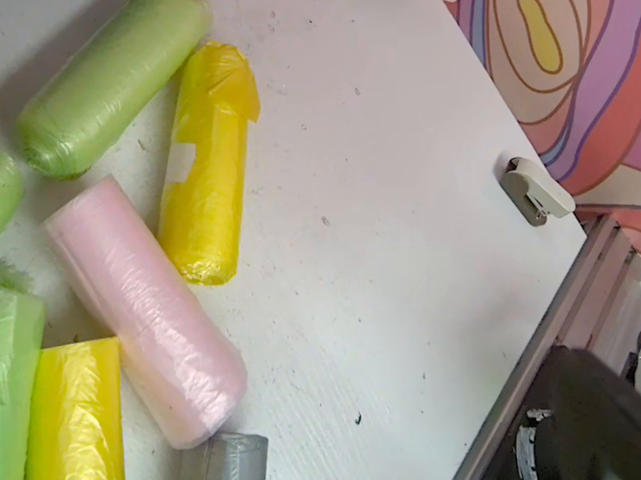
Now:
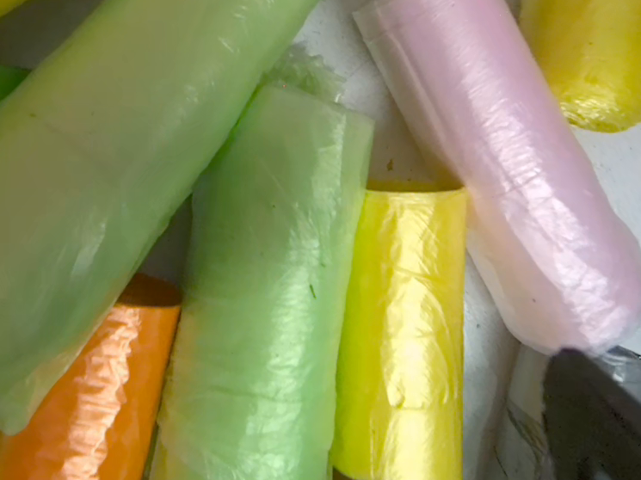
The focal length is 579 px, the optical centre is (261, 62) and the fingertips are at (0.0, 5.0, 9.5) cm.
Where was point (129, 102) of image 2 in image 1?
out of view
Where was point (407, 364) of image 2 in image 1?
[74, 470]
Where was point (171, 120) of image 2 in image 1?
out of view
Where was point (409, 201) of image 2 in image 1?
[71, 350]
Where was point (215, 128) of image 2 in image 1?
out of view
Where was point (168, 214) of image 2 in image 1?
out of view
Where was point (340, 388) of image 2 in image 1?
out of view
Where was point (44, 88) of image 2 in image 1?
out of view
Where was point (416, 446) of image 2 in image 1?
out of view
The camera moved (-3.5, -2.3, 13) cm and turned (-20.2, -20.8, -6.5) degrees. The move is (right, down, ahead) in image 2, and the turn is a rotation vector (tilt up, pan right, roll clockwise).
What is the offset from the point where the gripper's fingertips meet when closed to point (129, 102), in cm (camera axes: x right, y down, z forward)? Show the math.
Same point in image 1: out of view, so can't triangulate
Depth by eye: about 14.3 cm
Right of the camera = (x - centre x) * depth / focal length = (129 - 261) * 14.3 / 579 = -3.3 cm
Down from the camera = (y - centre y) * depth / focal length = (102 - 62) * 14.3 / 579 = 1.0 cm
Offset = (right, down, depth) - fingertips = (-3.3, 1.0, 14.3) - (0.0, 5.0, 9.5) = (-3.3, -4.0, 4.8) cm
If I closed now, would that point be between the fingertips? no
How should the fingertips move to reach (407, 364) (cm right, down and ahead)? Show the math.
Same point in image 1: (74, 470)
Lens distortion: small
With the camera's turn undone = (74, 470) rotated by (20.2, 20.8, 6.5) degrees = (277, 196)
Parallax in y = 196 - 364 = -168 px
Pixels from centre = 196 - 62 = 134 px
Depth = (focal length * move down - pixels from centre * move ahead) / parallax = (579 * (-2.3) - 134 * 13) / (-168) = (-1331.7 - 1742) / (-168) = -3073.7 / (-168) = 18.3 cm
Right of the camera: about 4.6 cm
Down from the camera: about 8.9 cm
Offset = (right, down, depth) - fingertips = (4.6, 8.9, 18.3) - (0.0, 5.0, 9.5) = (4.6, 3.9, 8.8) cm
If I closed now, would that point be between the fingertips? no
